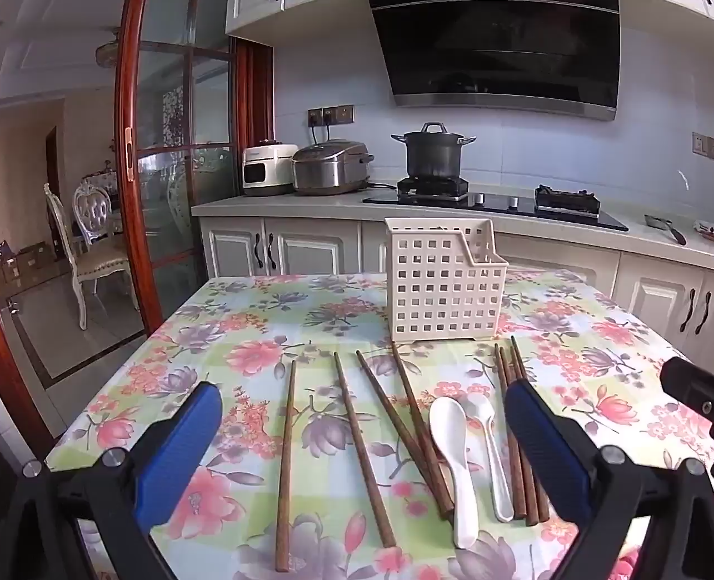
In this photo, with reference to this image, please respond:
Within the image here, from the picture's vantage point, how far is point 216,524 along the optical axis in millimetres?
195

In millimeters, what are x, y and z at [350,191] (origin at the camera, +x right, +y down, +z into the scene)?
(-27, -394, 1334)

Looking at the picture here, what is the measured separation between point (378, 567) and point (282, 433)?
0.514ft

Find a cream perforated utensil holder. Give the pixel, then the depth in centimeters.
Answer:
(446, 284), 40.2 centimeters

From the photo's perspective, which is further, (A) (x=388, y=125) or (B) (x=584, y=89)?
(A) (x=388, y=125)

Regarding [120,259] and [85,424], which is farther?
[120,259]

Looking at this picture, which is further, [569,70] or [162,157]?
[162,157]

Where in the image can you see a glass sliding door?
(170, 145)

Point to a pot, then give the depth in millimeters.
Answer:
(432, 150), 1035 millimeters

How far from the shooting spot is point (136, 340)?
6.241 ft

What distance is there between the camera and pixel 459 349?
41.7 centimetres

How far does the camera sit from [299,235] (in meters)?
1.127

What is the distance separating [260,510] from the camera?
0.212m

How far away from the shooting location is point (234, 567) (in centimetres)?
16.2

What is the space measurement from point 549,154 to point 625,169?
0.344 metres

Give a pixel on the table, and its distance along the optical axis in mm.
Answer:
(199, 345), 437 mm

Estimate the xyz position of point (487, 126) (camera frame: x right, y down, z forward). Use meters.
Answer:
(0.534, -0.676, 1.229)

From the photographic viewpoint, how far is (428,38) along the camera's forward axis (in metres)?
0.994

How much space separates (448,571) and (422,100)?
4.731ft

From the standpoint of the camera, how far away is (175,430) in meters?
0.078

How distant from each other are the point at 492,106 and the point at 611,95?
19.39 inches

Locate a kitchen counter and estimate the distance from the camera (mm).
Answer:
[551,230], 743 mm
